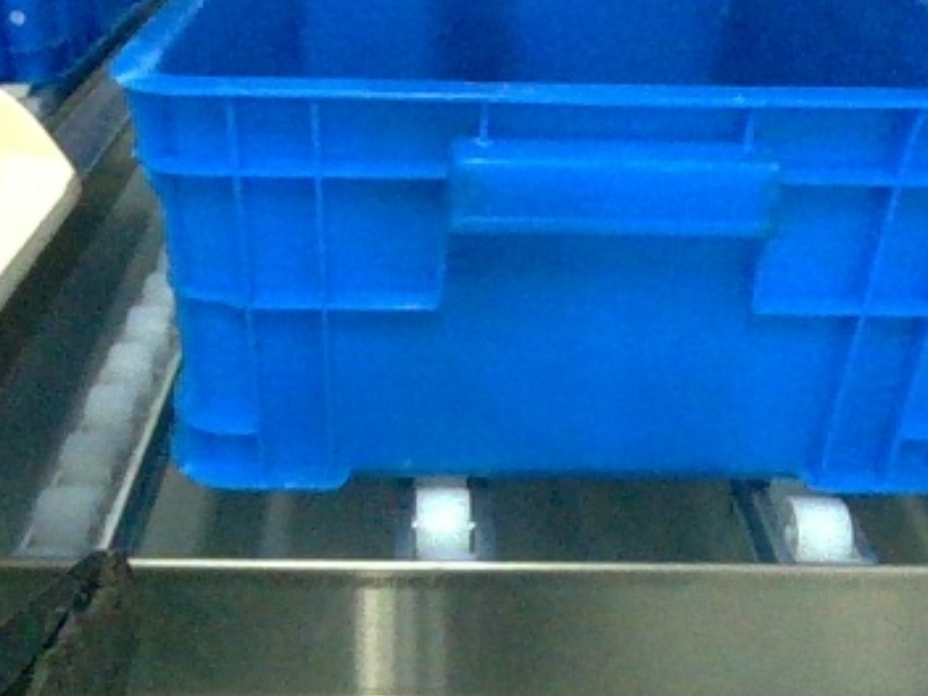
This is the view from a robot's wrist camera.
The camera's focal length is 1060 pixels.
- the large blue crate at 602,188 forward offset from the gripper tips along the tool axis: 9 in
- the large blue crate at 602,188 left or right of hand: Right
